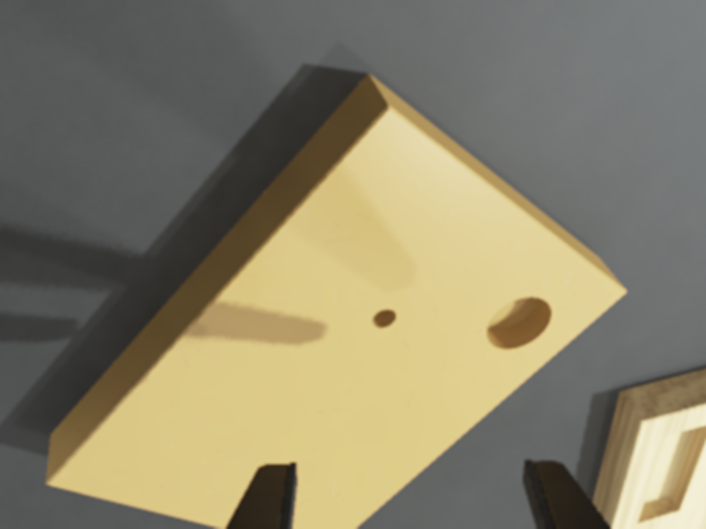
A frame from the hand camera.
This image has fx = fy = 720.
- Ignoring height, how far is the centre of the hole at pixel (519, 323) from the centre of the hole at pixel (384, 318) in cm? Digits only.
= 3.7
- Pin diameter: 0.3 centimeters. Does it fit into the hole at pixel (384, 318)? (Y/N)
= Y
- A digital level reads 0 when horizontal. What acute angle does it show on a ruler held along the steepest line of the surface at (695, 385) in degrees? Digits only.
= 90
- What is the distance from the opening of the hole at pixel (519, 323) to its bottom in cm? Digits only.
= 0.8
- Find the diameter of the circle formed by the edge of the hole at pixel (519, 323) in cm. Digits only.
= 1.8
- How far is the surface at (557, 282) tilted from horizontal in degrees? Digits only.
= 0
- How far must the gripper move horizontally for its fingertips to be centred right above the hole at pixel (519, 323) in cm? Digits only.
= 4.0
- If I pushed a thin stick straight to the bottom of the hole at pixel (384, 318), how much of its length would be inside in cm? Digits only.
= 0.4
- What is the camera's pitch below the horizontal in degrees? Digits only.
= 49
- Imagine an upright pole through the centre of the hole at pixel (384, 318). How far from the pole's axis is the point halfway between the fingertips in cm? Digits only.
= 1.0
